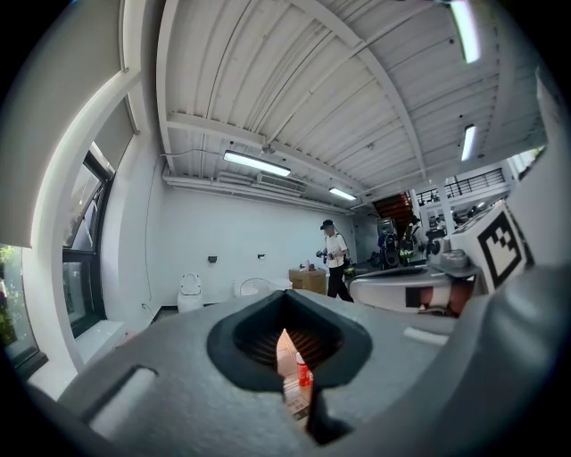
(1) Work out how far the toilet at pixel 190,290 is from the camera's viewpoint. (in meters)
Solution: 1.97 m or so.
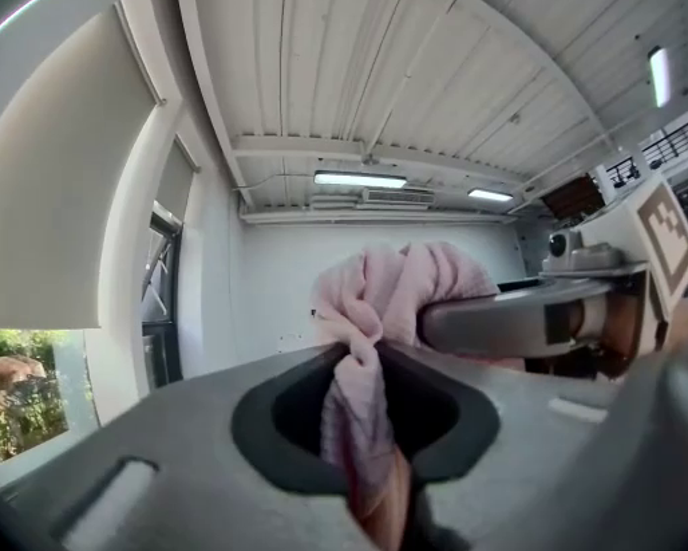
(2) Work out how far the spot at 276,295 is from the camera's viewpoint. (in meters)
Solution: 3.20 m or so.
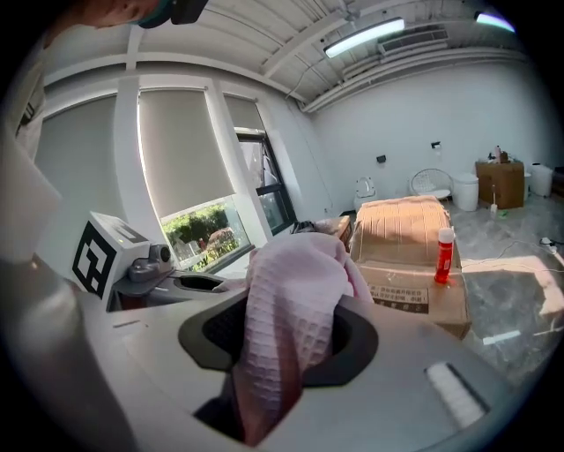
(3) Work out how far the spot at 276,176 is from the camera's viewpoint. (in meters)
Solution: 2.02 m or so.
